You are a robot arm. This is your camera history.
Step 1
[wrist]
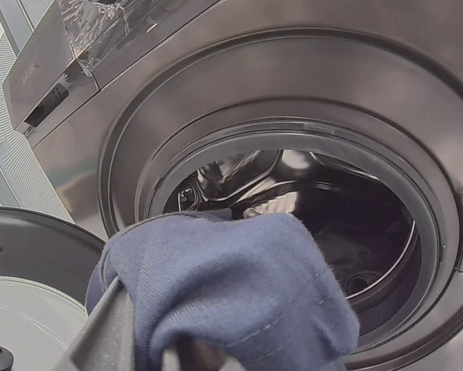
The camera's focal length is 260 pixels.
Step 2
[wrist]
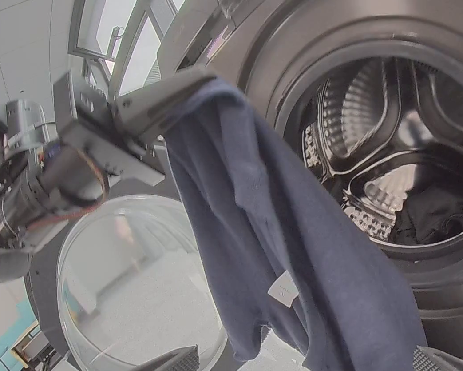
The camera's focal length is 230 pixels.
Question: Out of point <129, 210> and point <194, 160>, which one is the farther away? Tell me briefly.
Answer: Given point <129, 210> and point <194, 160>, the farther one from the lens is point <129, 210>.

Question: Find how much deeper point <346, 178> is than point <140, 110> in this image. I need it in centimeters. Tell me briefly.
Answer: From the camera, point <346, 178> is more distant than point <140, 110> by 38.6cm.

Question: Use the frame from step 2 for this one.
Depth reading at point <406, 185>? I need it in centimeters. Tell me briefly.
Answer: The distance from the camera to point <406, 185> is 43.5cm.

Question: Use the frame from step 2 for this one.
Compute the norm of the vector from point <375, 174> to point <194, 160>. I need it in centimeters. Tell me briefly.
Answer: Point <375, 174> and point <194, 160> are 48.6cm apart.

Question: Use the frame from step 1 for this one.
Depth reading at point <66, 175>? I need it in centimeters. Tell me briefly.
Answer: The range from the camera to point <66, 175> is 31.2cm.

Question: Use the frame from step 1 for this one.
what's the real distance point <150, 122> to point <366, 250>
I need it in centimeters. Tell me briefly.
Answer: The distance separating point <150, 122> and point <366, 250> is roughly 33.8cm.

